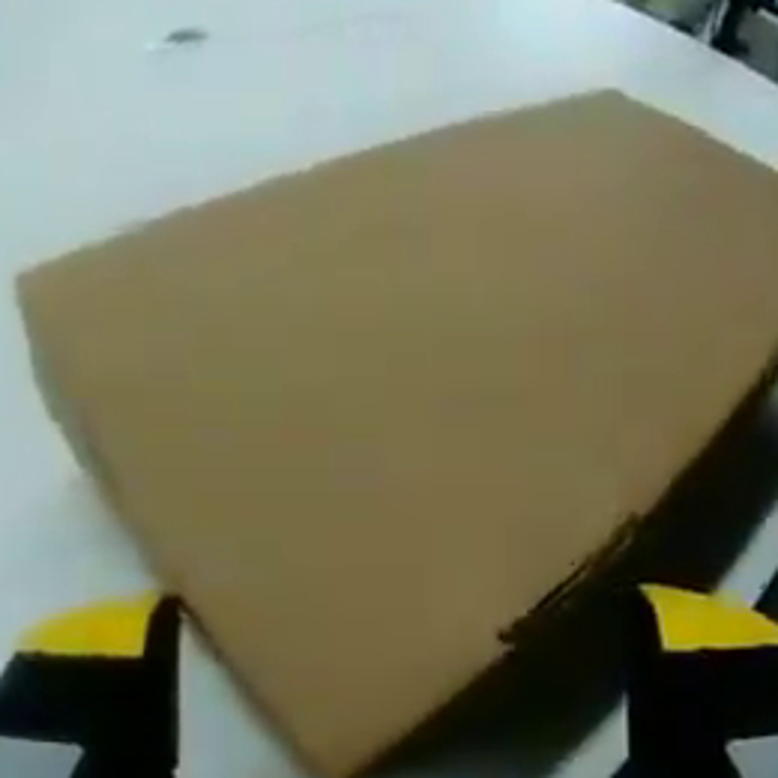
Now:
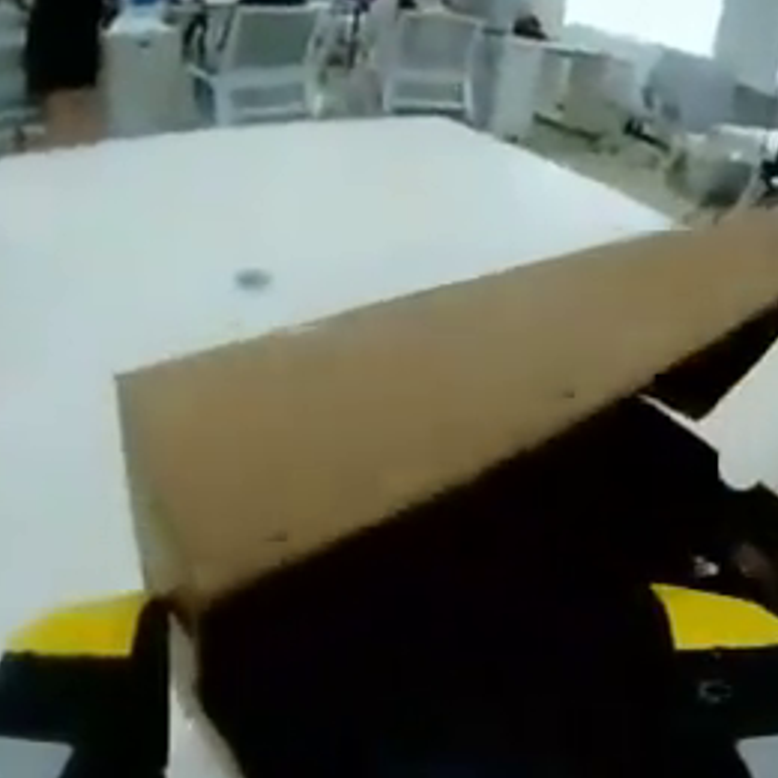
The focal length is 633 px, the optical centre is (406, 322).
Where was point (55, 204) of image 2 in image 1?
out of view
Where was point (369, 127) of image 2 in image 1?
out of view
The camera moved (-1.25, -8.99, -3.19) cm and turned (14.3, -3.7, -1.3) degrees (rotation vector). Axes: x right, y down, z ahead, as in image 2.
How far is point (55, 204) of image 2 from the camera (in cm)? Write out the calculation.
Same point in image 1: out of view, so can't triangulate
Estimated depth: about 73.5 cm
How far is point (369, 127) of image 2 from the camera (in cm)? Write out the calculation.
Same point in image 1: out of view, so can't triangulate
Estimated depth: about 122.6 cm
